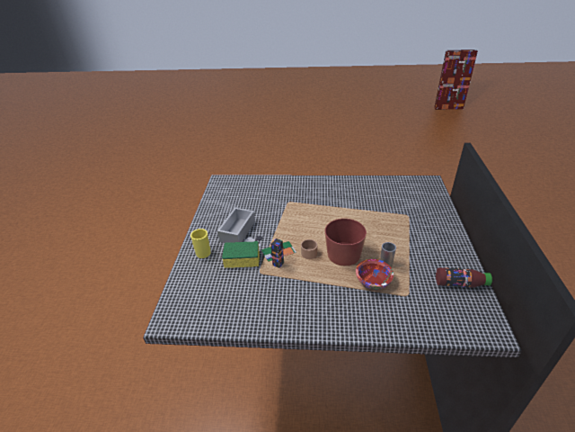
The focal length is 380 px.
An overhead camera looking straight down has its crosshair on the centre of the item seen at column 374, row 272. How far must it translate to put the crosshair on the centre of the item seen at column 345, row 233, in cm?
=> 12.0
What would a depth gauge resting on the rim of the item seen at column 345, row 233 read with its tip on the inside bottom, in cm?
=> 7.8
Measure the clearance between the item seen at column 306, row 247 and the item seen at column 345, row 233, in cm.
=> 2.4
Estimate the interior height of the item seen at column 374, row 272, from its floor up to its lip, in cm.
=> 3.0
